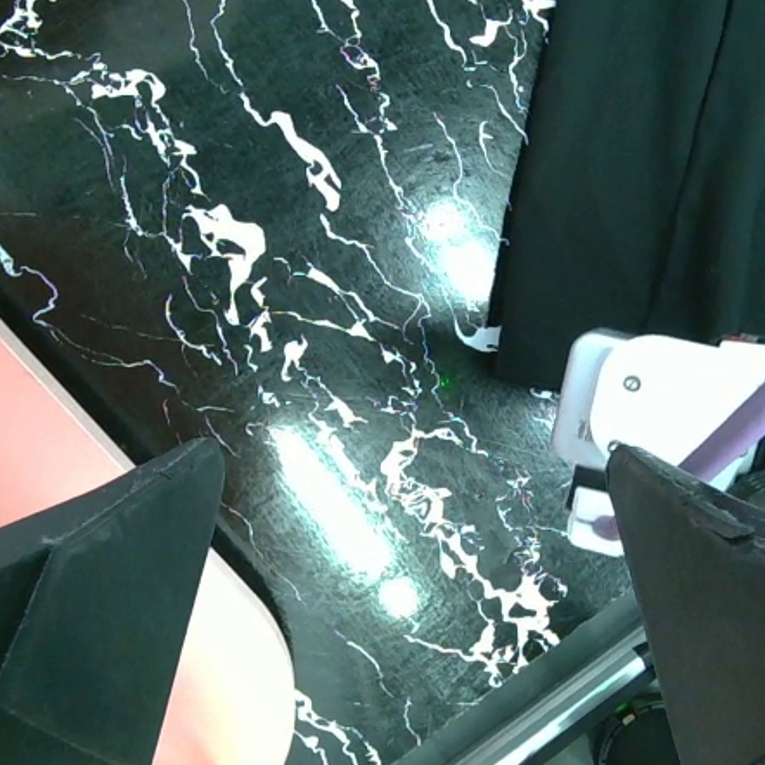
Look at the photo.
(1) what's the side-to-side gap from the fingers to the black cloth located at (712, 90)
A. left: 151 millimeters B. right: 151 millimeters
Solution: B
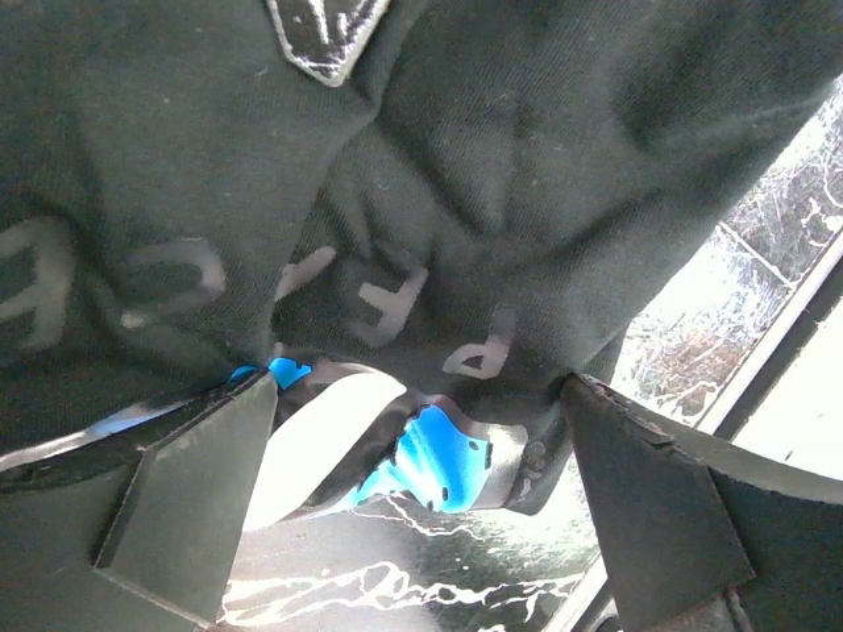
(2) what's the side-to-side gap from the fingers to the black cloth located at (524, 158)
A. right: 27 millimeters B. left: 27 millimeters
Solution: A
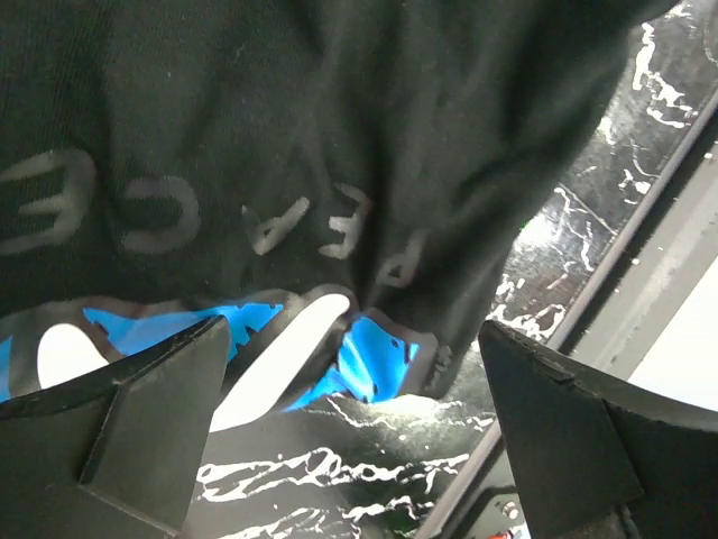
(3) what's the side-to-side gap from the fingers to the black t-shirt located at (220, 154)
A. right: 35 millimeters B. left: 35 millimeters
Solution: B
